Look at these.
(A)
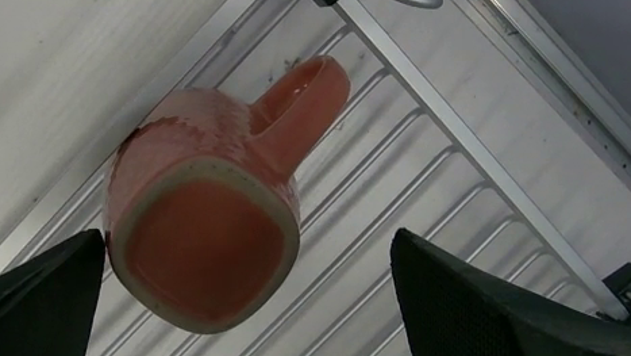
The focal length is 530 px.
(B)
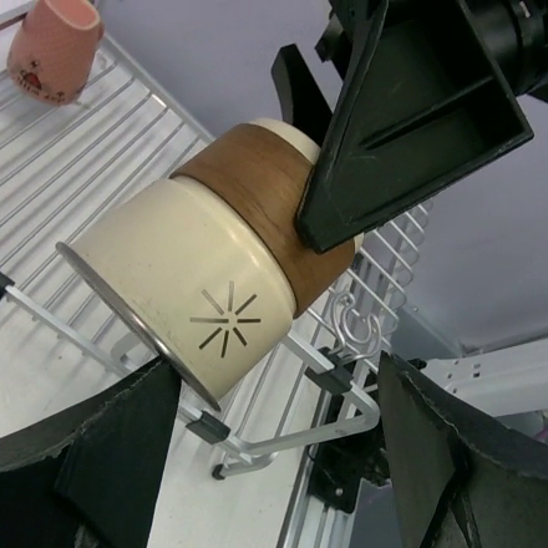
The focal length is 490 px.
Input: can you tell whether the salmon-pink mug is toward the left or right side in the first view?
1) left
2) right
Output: 1
